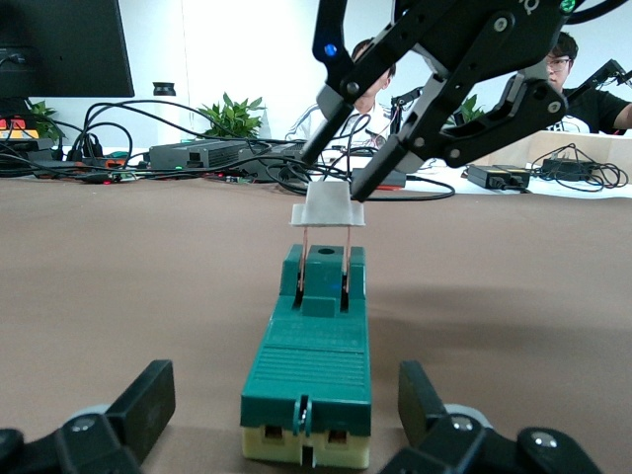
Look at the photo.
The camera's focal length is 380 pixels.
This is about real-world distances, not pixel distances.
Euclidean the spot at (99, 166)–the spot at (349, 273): 706 millimetres
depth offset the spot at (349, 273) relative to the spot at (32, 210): -276 millimetres
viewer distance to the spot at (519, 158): 947 millimetres
